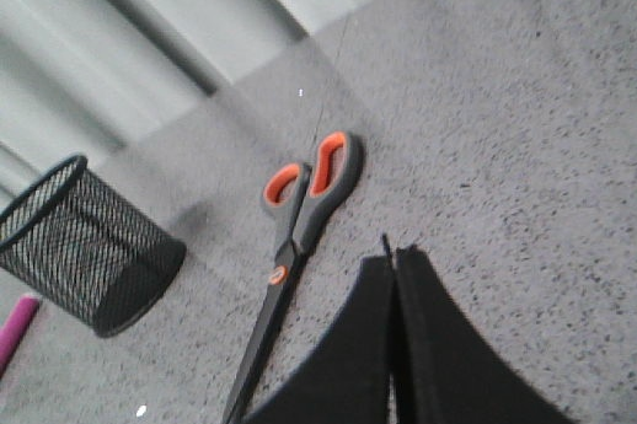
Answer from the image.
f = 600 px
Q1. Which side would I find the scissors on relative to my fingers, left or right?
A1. left

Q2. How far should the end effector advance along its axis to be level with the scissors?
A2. 23.3 centimetres

